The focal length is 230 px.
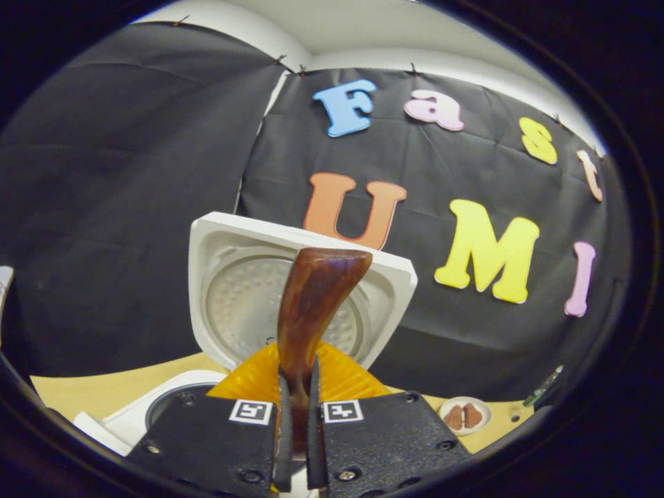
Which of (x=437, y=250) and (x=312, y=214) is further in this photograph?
(x=312, y=214)

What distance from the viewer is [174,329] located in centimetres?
59.7

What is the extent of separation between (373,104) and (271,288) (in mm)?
851

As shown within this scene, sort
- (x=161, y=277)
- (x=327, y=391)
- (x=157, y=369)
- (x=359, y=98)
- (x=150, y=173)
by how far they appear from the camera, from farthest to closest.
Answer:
(x=359, y=98) → (x=161, y=277) → (x=150, y=173) → (x=157, y=369) → (x=327, y=391)

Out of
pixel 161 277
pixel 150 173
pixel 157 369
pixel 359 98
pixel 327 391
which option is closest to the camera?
pixel 327 391

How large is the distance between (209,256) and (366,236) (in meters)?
0.542

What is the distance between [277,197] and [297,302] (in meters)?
0.697

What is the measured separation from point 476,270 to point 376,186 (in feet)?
1.393

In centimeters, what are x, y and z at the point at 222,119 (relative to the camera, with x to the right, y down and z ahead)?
(-35.8, -52.7, 58.1)

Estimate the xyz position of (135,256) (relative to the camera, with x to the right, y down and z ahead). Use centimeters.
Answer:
(-57.6, 2.1, 46.4)

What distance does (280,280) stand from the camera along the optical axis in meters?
0.165

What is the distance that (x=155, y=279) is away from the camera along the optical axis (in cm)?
52.9

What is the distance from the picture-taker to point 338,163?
0.697 meters

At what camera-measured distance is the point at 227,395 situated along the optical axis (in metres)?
0.066

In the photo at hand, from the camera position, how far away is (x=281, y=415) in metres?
0.059

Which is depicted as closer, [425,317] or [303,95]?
[425,317]

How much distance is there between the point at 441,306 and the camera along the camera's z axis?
1.863 feet

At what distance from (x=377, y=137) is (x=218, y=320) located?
2.468 feet

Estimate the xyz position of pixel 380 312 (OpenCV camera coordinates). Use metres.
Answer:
(0.040, 0.056, 0.166)

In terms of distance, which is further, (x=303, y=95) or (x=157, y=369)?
(x=303, y=95)

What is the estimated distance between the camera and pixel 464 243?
0.580 meters

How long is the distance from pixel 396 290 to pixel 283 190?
0.654 meters

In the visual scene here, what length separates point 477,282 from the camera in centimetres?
54.7
